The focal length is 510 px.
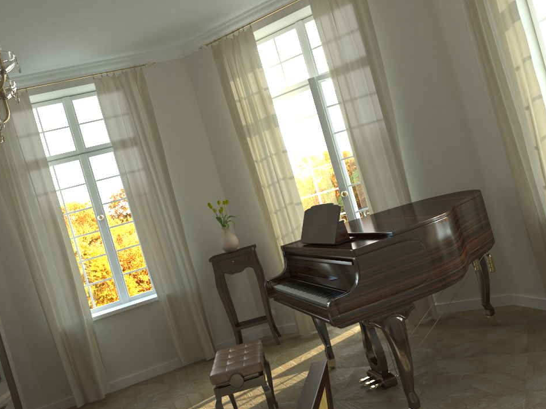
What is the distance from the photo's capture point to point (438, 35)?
4.76 meters

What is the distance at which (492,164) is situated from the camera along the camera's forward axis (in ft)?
15.0

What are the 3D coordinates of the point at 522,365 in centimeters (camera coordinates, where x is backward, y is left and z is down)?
(-352, -172, 111)

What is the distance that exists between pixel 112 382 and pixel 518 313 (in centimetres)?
422

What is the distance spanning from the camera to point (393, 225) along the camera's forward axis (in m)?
3.41

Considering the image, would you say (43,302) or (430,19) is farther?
(43,302)

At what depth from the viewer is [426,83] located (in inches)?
192

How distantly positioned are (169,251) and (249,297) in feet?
3.73

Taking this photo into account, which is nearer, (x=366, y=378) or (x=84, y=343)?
(x=366, y=378)

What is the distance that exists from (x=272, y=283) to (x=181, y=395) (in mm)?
1514

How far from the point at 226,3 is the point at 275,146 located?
153cm

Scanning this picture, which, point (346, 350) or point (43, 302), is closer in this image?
point (346, 350)

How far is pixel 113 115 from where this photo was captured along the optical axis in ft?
18.6

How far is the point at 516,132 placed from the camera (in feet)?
13.1

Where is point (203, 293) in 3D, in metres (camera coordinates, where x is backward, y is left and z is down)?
(-5.97, 0.82, 1.05)

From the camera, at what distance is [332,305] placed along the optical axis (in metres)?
2.99

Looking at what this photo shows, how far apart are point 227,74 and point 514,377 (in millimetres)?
4031

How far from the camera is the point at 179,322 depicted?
18.9ft

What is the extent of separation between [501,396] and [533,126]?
1891 millimetres

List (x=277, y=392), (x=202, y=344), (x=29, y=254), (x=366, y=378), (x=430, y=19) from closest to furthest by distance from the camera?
1. (x=366, y=378)
2. (x=277, y=392)
3. (x=430, y=19)
4. (x=29, y=254)
5. (x=202, y=344)

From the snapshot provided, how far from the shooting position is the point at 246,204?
236 inches

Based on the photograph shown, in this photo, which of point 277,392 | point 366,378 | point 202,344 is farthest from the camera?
point 202,344

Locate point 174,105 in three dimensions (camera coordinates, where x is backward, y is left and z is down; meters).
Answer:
(-6.01, 1.17, -1.18)
